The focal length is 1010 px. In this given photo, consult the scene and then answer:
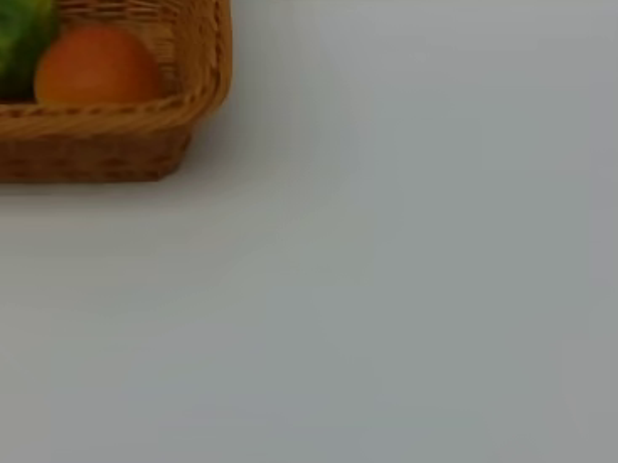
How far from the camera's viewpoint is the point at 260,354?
0.47 meters

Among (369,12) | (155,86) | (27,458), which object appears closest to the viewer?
(27,458)

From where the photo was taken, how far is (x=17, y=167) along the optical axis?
0.53 metres

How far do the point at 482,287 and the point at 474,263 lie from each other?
0.02 metres

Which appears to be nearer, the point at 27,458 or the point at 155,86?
the point at 27,458

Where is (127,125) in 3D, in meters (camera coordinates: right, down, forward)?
(-0.088, -0.051, 0.488)

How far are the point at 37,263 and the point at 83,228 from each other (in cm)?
3.2

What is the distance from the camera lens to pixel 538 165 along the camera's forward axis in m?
0.58

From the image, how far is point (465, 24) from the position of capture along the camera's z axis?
2.225 ft

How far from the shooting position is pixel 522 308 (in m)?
0.50

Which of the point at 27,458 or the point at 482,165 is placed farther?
the point at 482,165

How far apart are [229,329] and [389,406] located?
3.38 inches

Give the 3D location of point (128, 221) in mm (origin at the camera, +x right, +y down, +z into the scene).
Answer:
(-96, -5, 536)

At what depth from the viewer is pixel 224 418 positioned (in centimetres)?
44.7

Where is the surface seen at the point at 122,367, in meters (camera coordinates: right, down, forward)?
(-0.087, 0.063, 0.465)

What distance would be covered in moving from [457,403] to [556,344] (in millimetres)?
62

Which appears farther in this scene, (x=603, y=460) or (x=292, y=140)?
(x=292, y=140)

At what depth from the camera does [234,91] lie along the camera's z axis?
2.036 ft

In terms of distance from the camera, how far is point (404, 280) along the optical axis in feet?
1.68

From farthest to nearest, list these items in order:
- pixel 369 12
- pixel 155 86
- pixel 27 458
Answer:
pixel 369 12, pixel 155 86, pixel 27 458

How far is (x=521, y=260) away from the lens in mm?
524

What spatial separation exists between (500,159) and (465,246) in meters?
0.08

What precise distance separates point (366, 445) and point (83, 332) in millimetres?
146
